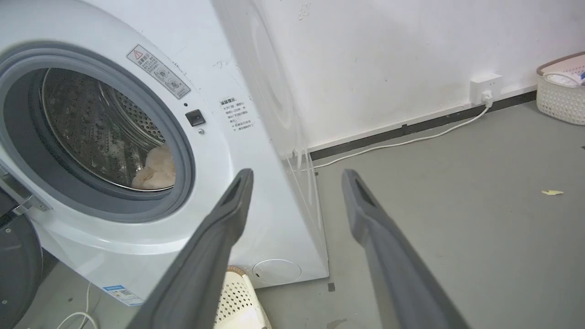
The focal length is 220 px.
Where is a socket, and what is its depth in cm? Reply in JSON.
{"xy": [486, 82], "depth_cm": 76.9}
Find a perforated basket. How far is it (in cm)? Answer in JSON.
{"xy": [240, 314], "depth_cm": 54.7}
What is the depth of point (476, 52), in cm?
74.1
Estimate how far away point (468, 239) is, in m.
0.525
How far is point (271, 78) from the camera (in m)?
0.469
